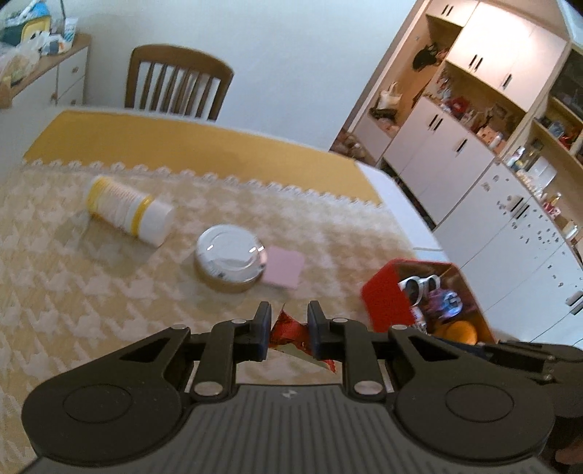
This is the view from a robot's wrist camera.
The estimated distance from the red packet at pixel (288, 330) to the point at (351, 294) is 0.213 m.
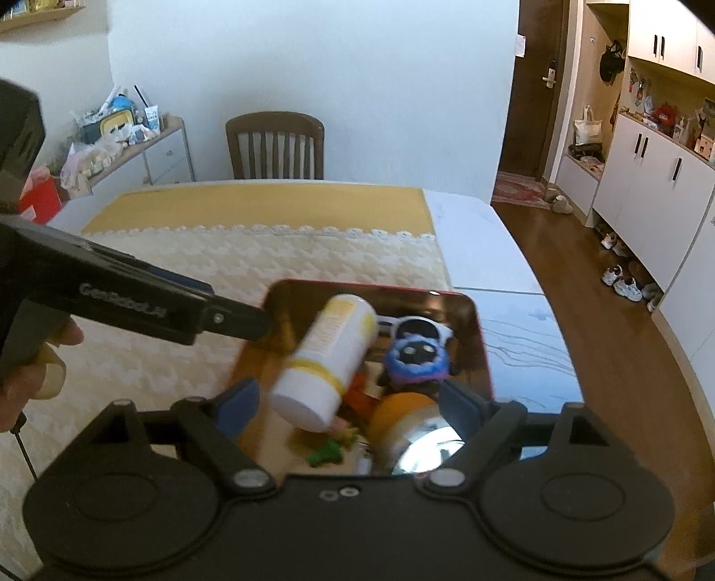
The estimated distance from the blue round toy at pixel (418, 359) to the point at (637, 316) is 1.941 m.
